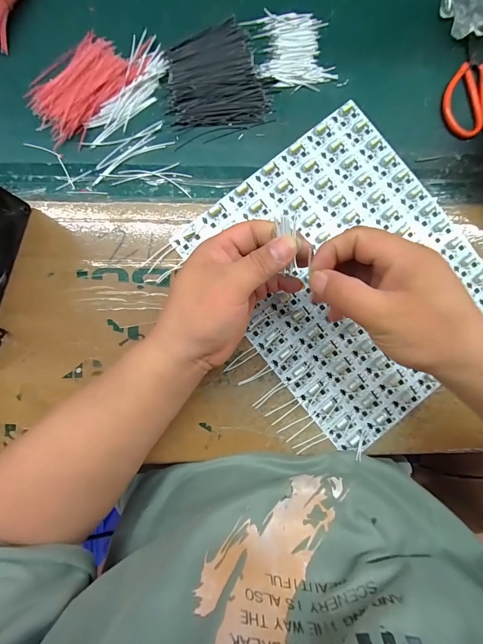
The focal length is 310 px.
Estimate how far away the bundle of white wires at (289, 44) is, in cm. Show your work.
Edge pixels: (240, 24), (327, 24)
True size ≈ 9.1 cm
Size in pixels = 327 - 240 = 87 px
Distance = focal length * true size / size in pixels = 310 * 9.1 / 87 = 32.4 cm
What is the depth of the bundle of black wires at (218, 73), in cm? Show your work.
Edge pixels: (231, 17), (231, 128)
True size ≈ 11.4 cm
Size in pixels = 128 - 17 = 111 px
Distance = focal length * true size / size in pixels = 310 * 11.4 / 111 = 31.8 cm
